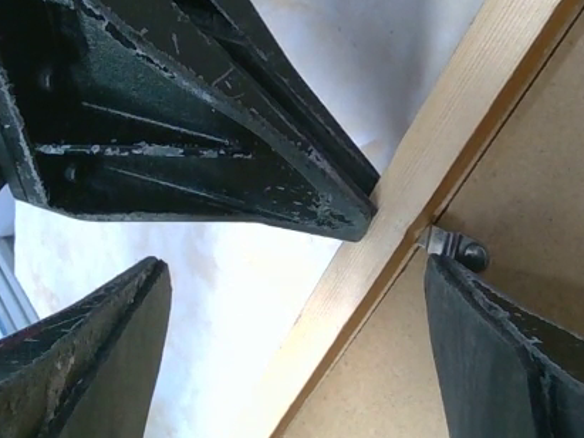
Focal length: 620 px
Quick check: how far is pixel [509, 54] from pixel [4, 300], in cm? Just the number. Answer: 51.9
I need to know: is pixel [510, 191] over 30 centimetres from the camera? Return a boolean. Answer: false
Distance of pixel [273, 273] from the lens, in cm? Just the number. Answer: 22.6
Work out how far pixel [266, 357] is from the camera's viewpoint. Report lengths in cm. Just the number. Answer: 23.8
